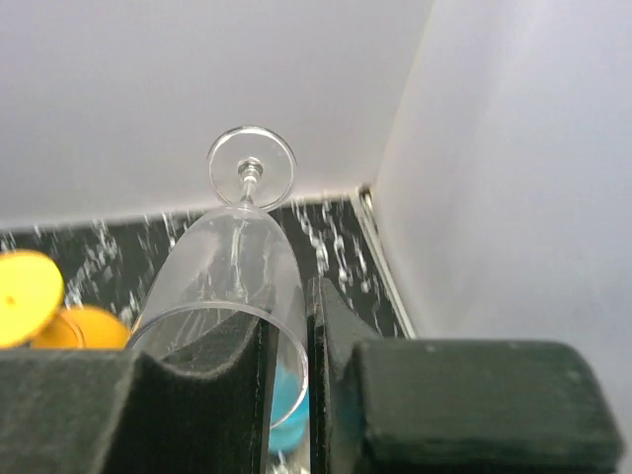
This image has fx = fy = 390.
I want to know how far pixel 457,74 is from the camera.
A: 308 mm B: 536 mm C: 177 mm
B
At what distance from the camera does pixel 397,458 appear?
A: 90 mm B: 31 mm C: 53 mm
B
In terms of distance to the camera, which is greater: pixel 83,225 or pixel 609,177?
A: pixel 83,225 B: pixel 609,177
A
Need depth of pixel 243,56 from the camera.
A: 346 mm B: 1036 mm C: 599 mm
C
Say the depth of pixel 309,80.
A: 306 mm B: 652 mm
B
What's the depth of pixel 449,307 in this frame?
A: 298 mm B: 595 mm
B
